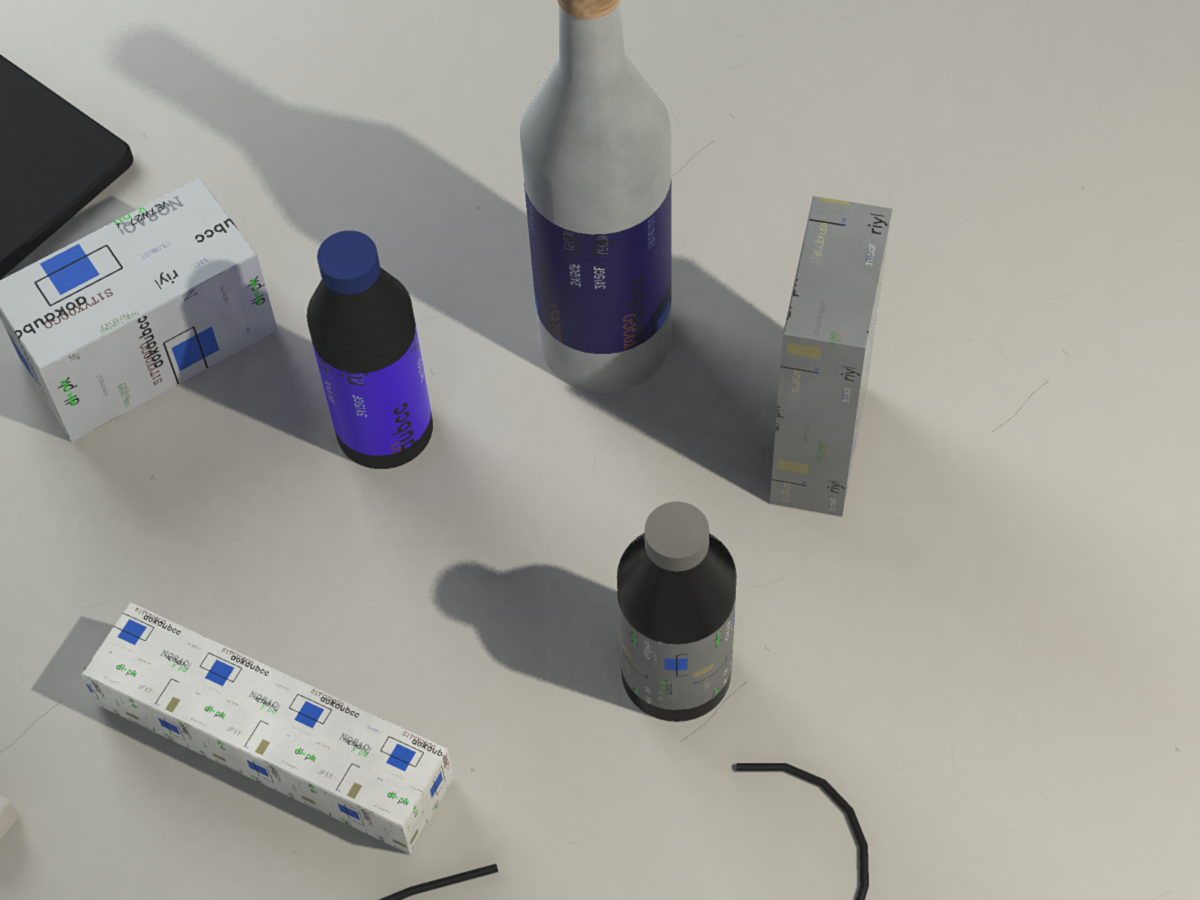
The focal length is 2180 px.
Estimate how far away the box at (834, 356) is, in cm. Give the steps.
Actual span ≈ 4.3 cm
Edge pixels: (782, 349), (870, 362)
Span in pixels = √((870 − 782)² + (362 − 349)²) = 89 px
Distance from the camera = focal length × actual span ÷ span in pixels = 2180 × 4.3 ÷ 89 = 105.3 cm
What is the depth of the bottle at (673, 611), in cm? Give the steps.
Actual span ≈ 5.6 cm
Edge pixels: (618, 611), (734, 611)
Span in pixels = 734 − 618 = 116 px
Distance from the camera = focal length × actual span ÷ span in pixels = 2180 × 5.6 ÷ 116 = 105.2 cm
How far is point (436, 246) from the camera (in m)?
1.288
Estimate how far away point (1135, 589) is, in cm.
115.9
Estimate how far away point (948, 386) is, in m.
1.228
